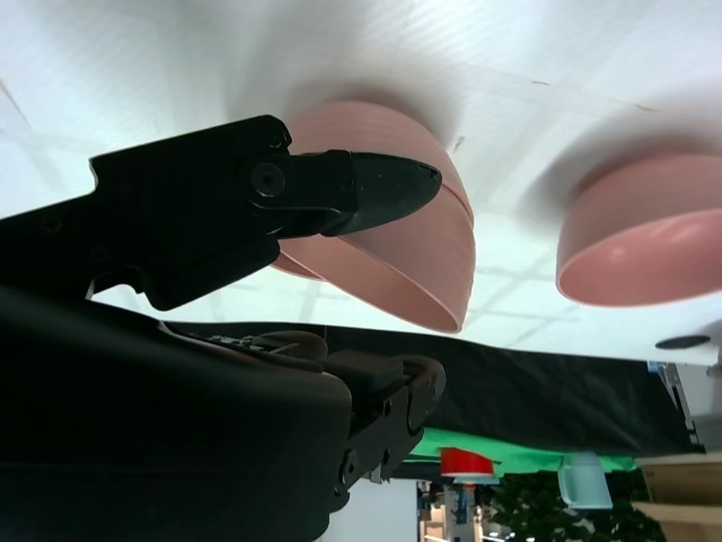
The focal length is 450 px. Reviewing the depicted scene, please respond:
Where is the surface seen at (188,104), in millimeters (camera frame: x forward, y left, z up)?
(219, 87, 84)

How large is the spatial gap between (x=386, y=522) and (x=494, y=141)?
2088mm

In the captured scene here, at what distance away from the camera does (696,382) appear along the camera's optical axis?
1.513 metres

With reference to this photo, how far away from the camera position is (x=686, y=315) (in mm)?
468

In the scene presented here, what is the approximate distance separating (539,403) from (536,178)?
660 mm

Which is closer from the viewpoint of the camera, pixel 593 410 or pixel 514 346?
pixel 514 346

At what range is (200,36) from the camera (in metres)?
0.186

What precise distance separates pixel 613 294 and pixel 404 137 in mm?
200

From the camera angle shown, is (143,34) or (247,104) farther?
(247,104)

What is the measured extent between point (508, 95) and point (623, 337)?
438mm

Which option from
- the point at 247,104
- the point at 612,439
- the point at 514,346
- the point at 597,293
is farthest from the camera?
the point at 612,439

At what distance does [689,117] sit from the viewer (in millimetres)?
225

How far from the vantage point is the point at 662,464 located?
1670 mm

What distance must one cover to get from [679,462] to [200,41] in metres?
2.064

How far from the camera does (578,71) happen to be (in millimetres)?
200

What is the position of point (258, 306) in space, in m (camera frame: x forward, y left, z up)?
(0.465, 0.110, -0.034)

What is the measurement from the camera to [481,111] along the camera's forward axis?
22.2cm

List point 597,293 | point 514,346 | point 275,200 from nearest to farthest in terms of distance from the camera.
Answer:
point 275,200 < point 597,293 < point 514,346

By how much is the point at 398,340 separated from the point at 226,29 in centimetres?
69.5

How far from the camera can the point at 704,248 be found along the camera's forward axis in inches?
10.48

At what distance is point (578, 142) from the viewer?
0.241 metres

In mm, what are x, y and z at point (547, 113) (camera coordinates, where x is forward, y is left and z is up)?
(223, -92, 81)

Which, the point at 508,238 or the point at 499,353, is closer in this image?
the point at 508,238
